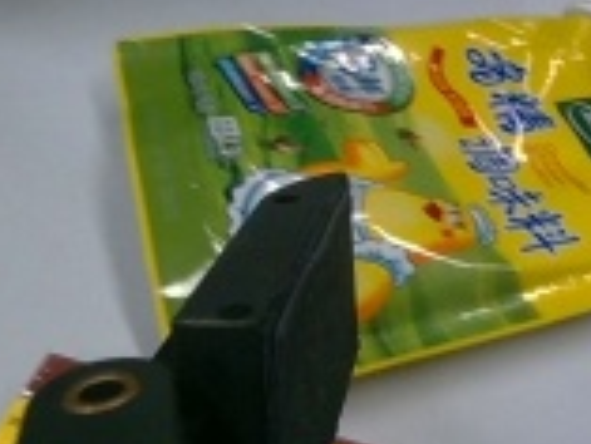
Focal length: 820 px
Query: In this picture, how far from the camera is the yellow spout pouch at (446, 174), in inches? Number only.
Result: 10.4
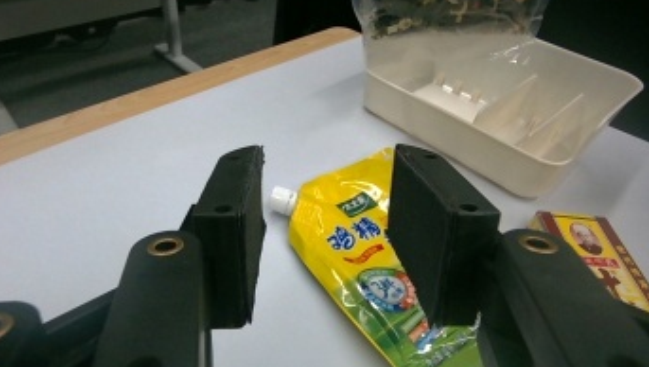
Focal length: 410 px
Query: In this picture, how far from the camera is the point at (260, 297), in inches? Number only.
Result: 10.9
